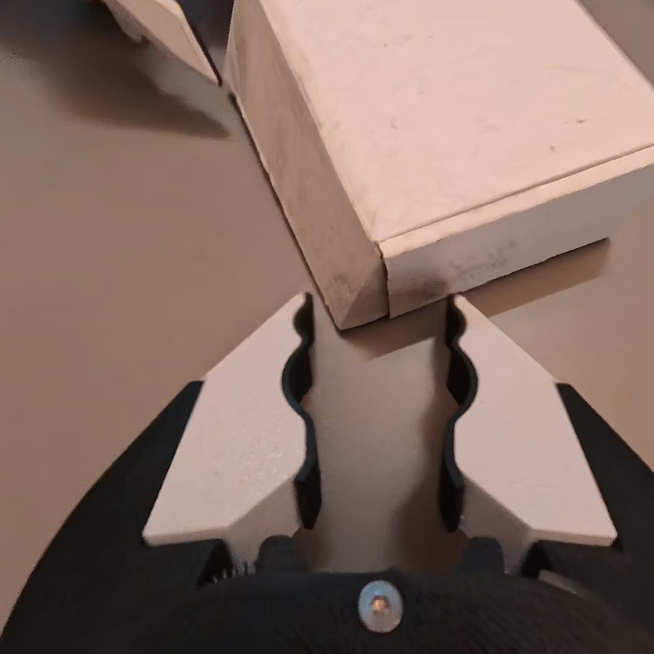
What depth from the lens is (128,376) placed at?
173 millimetres

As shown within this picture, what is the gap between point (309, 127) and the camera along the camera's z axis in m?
0.14

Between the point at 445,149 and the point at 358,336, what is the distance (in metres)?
0.08

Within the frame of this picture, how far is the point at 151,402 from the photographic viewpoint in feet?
0.55

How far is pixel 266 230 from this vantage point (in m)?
0.19

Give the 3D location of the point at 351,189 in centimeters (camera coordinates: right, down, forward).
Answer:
(0.9, -4.2, 12.0)

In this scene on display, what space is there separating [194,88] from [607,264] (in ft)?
0.74

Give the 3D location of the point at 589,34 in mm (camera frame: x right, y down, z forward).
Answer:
(92, -102, 126)

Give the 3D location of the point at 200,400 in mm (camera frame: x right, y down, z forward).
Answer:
(-26, 16, 91)

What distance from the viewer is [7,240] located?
20.7cm

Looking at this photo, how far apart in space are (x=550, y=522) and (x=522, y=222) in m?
0.09

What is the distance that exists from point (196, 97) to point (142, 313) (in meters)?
0.12

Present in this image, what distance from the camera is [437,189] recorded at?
0.376 ft

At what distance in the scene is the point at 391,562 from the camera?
0.13 meters

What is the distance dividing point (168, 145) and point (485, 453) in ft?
0.70

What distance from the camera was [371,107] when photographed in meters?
0.13

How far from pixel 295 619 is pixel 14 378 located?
18.0 cm

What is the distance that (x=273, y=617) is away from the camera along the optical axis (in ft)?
0.16
